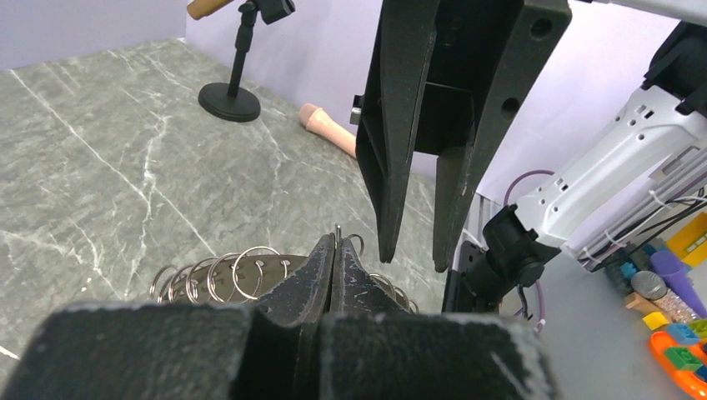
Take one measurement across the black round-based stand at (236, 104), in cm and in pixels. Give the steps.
True size ≈ 10.7 cm
Edge pixels: (198, 94), (259, 111)
Size in the image = √((259 - 198)² + (111 - 94)²) = 63 px
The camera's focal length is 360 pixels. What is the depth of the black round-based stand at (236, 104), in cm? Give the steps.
Distance from the camera = focal length · true size / size in the image = 360 · 10.7 / 63 = 61.1 cm
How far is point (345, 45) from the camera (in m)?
0.708
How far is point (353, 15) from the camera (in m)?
0.675
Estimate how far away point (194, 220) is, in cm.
44.9
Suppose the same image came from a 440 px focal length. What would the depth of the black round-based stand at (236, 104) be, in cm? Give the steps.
Distance from the camera = focal length · true size / size in the image = 440 · 10.7 / 63 = 74.7 cm
